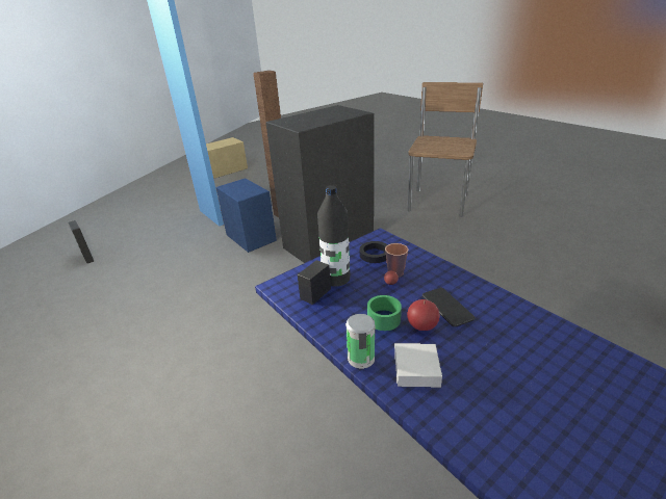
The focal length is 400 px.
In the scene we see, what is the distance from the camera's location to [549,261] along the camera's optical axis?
241.2cm

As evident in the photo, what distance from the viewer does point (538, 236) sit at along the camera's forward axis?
8.725 feet

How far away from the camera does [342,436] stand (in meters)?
1.519

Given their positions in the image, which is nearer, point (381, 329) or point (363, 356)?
point (363, 356)

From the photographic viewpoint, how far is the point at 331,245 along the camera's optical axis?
1.175 meters

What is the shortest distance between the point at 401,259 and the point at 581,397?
1.856 feet

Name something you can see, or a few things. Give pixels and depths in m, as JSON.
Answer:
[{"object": "box", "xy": [314, 282], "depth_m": 1.155}, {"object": "can", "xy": [360, 341], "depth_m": 0.917}, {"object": "cup", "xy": [396, 260], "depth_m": 1.230}]

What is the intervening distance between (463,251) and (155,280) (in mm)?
1918

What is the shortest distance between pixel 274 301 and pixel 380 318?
334 mm

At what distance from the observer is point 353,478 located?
138.2 cm

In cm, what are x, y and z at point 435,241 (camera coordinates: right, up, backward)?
(67.8, 5.2, -267.2)

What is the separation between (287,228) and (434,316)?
5.340 ft

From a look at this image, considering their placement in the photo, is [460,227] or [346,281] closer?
[346,281]

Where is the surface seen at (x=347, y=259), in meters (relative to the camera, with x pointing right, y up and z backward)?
(0.042, -0.030, -1.221)

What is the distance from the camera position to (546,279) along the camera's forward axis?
89.28 inches

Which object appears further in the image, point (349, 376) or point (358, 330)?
point (349, 376)

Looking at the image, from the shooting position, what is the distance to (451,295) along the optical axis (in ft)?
3.842

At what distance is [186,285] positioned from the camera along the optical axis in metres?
2.399
